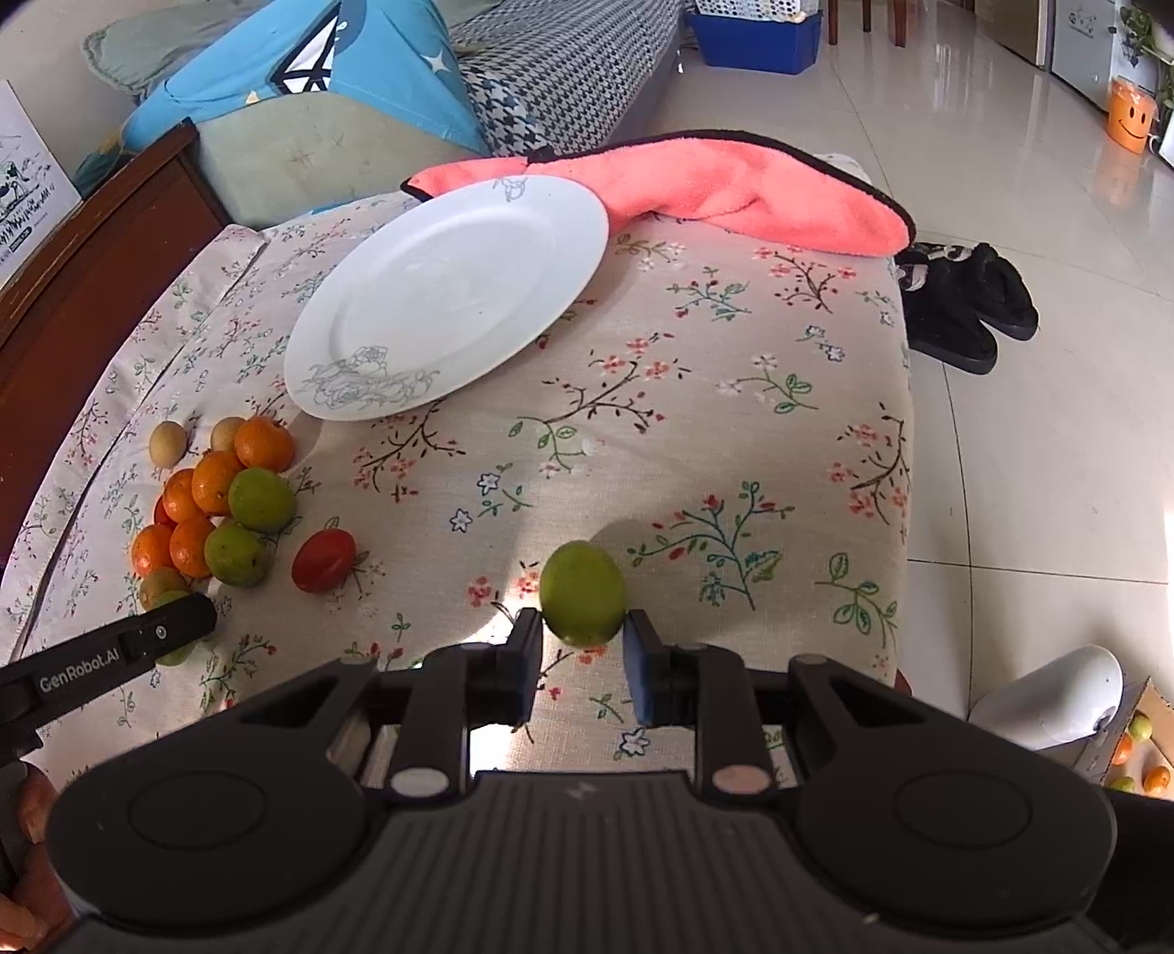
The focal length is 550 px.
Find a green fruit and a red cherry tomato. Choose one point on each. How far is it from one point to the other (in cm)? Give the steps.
Green fruit: at (580, 588), depth ≈ 14.1 cm
Red cherry tomato: at (323, 561), depth ≈ 19.7 cm
Gap in the image plane ≈ 10.1 cm
Depth gap = 19.7 − 14.1 = 5.6 cm
Straight-line distance = √(gap in the image plane² + depth gap²) = √(10.1² + 5.6²) = 11.5 cm
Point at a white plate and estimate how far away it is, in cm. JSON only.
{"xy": [462, 279], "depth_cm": 28.9}
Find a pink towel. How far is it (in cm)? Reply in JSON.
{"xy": [748, 183], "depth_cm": 24.4}
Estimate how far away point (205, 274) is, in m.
0.416
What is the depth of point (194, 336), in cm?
39.4
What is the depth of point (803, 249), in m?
0.256
